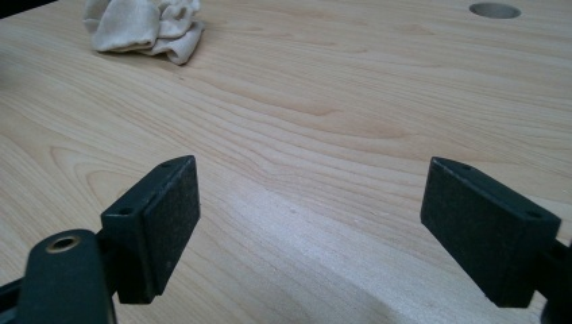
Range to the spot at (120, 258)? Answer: The camera is 6.6 cm from the spot at (120, 258).
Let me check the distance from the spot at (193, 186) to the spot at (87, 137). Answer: Straight line: 15.4 cm.
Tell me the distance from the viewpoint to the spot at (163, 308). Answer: It's 12.2 cm away.
